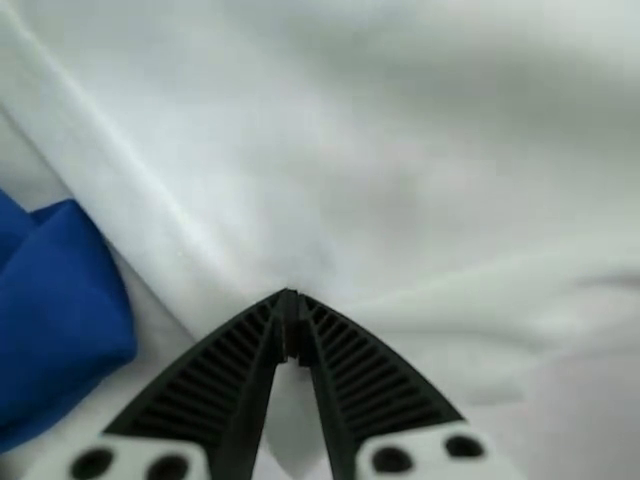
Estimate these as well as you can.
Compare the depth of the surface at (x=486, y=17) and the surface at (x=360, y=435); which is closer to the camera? The surface at (x=360, y=435).
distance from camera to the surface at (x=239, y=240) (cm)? 12.3 cm.
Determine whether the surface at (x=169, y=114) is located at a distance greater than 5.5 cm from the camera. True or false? True.
